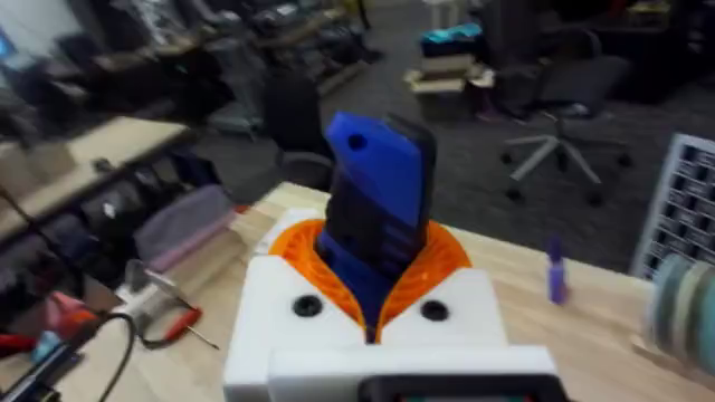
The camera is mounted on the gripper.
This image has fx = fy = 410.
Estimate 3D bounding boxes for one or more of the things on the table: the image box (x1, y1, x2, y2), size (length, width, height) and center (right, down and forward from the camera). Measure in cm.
1. tape roll: [671, 261, 711, 361], [8.5, 2.1, 11.4], [38.1, 14.0, 47.4] cm
2. tape roll: [654, 256, 690, 353], [8.2, 2.4, 11.3], [36.9, 13.7, 48.6] cm
3. tape roll: [646, 253, 681, 342], [8.5, 1.5, 11.0], [36.7, 13.1, 49.7] cm
4. purple glue bottle: [547, 236, 568, 305], [3.9, 2.3, 8.5], [29.2, 10.6, 59.7] cm

